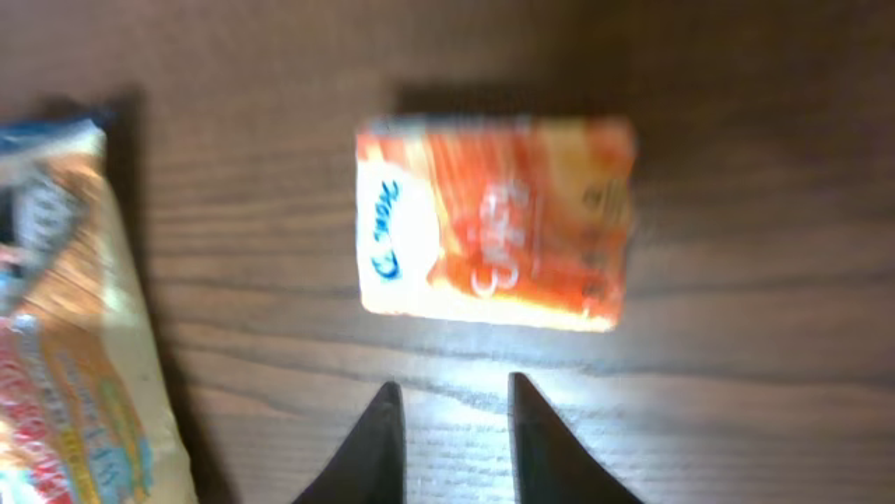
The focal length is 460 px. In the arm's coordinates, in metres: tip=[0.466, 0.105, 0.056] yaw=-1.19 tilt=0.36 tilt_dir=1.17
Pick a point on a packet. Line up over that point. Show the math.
Packet: at (495, 198)
Spot straight below the gripper: (492, 321)
Error right in the image ≈ 0.005 m
Error up in the image ≈ 0.044 m
Image right, in the arm's axes = (cos(yaw), sin(yaw)) = (cos(-1.19), sin(-1.19)) = (0.372, -0.928)
Image up, in the arm's axes = (-sin(yaw), cos(yaw)) = (0.928, 0.372)
Move = error right × image right + error up × image up = 0.005 × (0.372, -0.928) + 0.044 × (0.928, 0.372) = (0.043, 0.012) m
New position = tip + move = (0.466, 0.105) + (0.043, 0.012) = (0.509, 0.117) m
Length of the move = √(0.043² + 0.012²) = 0.045 m
Lined up to begin with (within 0.02 m)? 0.045 ≥ 0.02, so no
